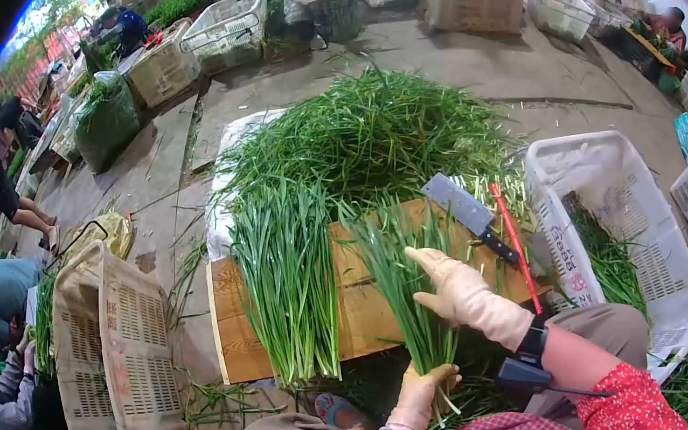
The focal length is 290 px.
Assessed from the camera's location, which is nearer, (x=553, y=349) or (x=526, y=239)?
(x=553, y=349)

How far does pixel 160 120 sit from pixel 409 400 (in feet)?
6.744

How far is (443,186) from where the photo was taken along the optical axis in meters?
0.656

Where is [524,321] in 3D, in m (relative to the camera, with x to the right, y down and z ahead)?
(0.225, 0.131, 0.288)

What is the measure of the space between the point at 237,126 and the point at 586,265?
144.5 centimetres

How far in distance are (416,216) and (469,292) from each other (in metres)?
0.275

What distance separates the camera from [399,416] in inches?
13.90

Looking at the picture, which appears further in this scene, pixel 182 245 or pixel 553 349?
pixel 182 245

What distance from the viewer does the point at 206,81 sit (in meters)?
1.686

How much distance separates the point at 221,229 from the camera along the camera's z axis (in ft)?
3.228

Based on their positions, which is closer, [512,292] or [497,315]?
[497,315]

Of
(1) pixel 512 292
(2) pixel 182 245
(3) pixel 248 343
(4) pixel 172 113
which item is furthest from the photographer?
(4) pixel 172 113

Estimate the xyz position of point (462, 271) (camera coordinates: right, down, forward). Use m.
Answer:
(0.172, 0.082, 0.388)

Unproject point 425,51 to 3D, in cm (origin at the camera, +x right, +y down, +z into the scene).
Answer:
(43.0, -98.6, 145.0)

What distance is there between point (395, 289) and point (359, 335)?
0.140m

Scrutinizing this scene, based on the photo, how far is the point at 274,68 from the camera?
1.628m

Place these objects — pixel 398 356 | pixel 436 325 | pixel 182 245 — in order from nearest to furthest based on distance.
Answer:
pixel 436 325
pixel 398 356
pixel 182 245

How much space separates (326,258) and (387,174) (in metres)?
0.322

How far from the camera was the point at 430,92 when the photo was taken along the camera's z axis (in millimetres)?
830

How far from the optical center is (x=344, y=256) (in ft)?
2.038

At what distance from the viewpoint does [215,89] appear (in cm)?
159.9

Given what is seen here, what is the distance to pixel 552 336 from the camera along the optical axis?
260 millimetres

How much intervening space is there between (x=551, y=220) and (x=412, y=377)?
0.476 meters
